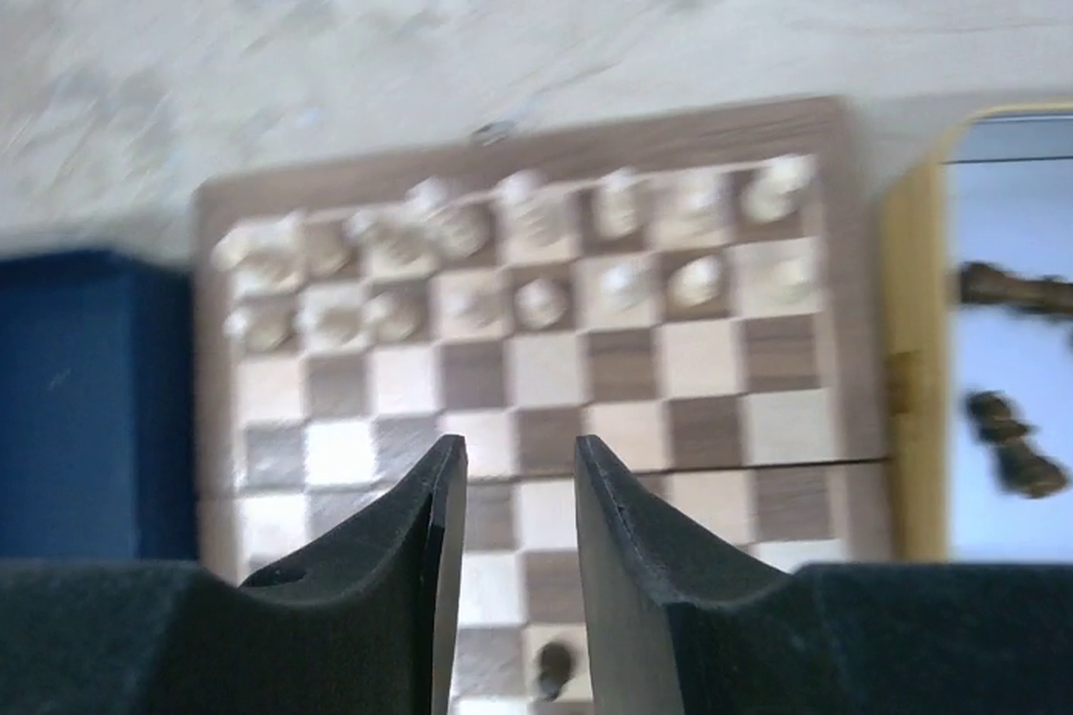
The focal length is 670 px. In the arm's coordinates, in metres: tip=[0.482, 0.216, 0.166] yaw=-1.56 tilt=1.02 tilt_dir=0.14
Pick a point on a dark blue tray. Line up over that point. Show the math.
Dark blue tray: at (26, 353)
Spot straight below the gripper: (590, 451)
Error right in the image ≈ -0.294 m
Error up in the image ≈ 0.050 m
Image right, in the arm's axes = (cos(yaw), sin(yaw)) = (cos(-1.56), sin(-1.56)) = (0.011, -1.000)
Image up, in the arm's axes = (-sin(yaw), cos(yaw)) = (1.000, 0.011)
Move = error right × image right + error up × image up = -0.294 × (0.011, -1.000) + 0.050 × (1.000, 0.011) = (0.047, 0.295) m
Goal = tip + move = (0.482, 0.216) + (0.047, 0.295) = (0.529, 0.511) m
Length of the move = √(0.047² + 0.295²) = 0.299 m
Already lined up (within 0.02 m)? 0.299 ≥ 0.02, so no
